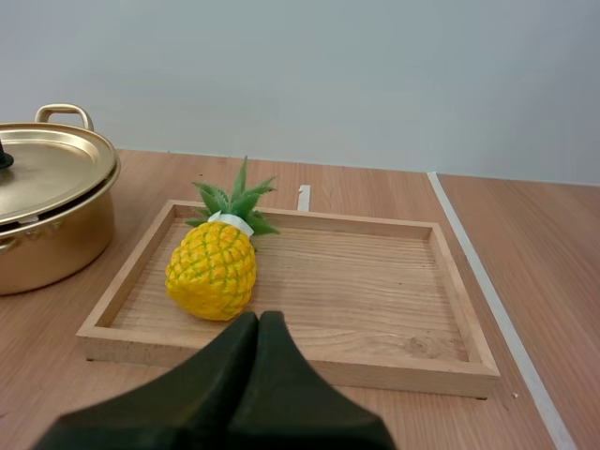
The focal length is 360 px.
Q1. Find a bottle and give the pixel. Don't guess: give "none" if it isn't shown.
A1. none

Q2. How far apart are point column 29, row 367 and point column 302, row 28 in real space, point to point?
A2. 38.6 centimeters

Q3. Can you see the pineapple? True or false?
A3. true

